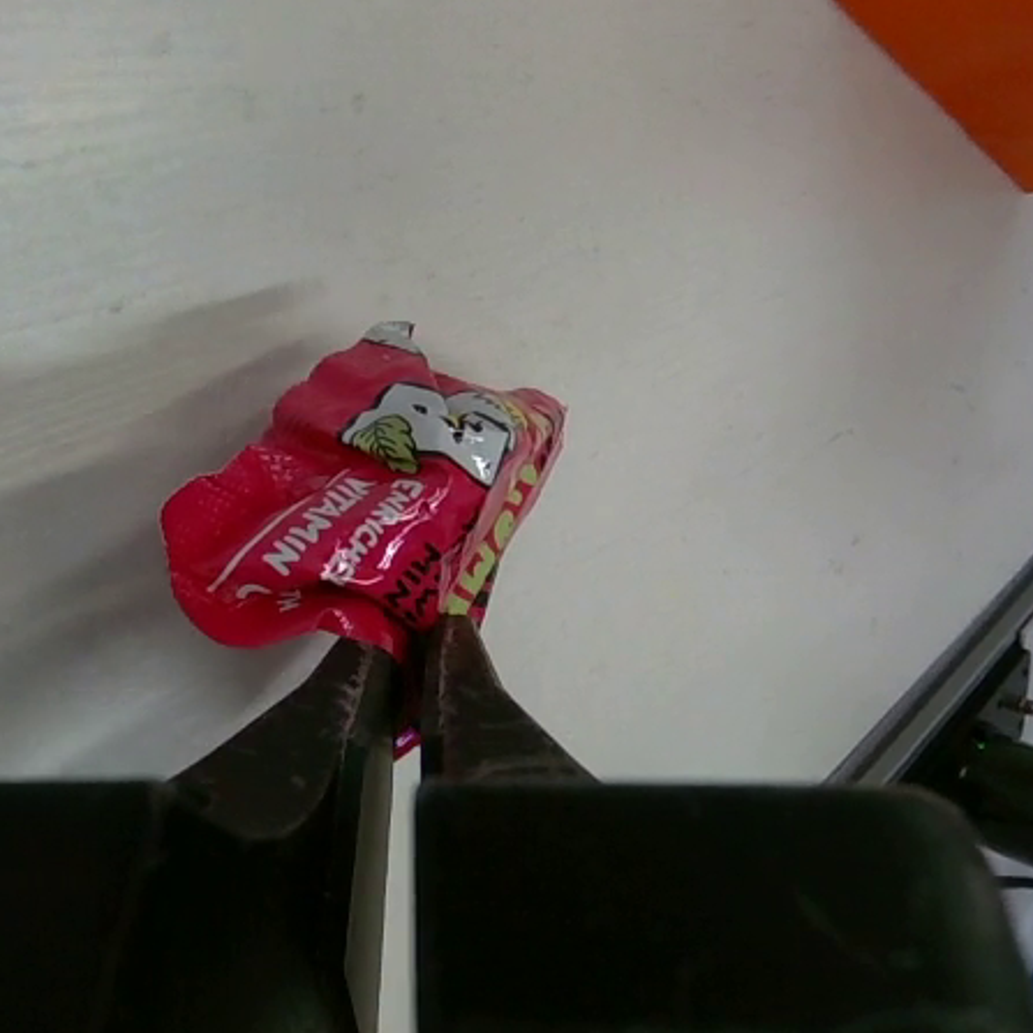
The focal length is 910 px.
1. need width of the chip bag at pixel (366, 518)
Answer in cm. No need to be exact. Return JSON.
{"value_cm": 4}
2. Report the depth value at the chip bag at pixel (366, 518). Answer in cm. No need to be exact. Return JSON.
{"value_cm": 13}
